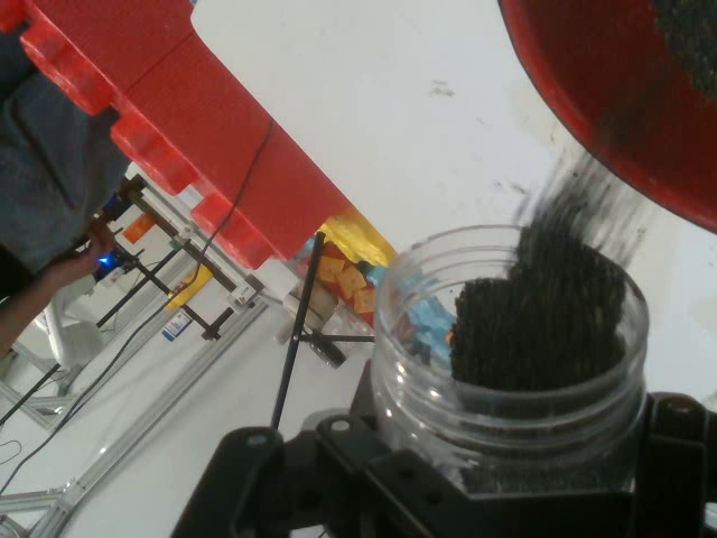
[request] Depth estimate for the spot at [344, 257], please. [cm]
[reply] 116 cm or so.
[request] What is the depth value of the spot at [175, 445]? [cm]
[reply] I'd say 239 cm.
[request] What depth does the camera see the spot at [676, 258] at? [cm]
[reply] The camera is 36 cm from the spot at [676, 258].
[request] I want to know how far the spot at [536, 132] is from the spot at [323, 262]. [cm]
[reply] Roughly 81 cm.
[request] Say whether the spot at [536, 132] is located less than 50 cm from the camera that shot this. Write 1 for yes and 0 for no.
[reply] 1
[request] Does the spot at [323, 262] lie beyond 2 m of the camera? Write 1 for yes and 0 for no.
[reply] 0
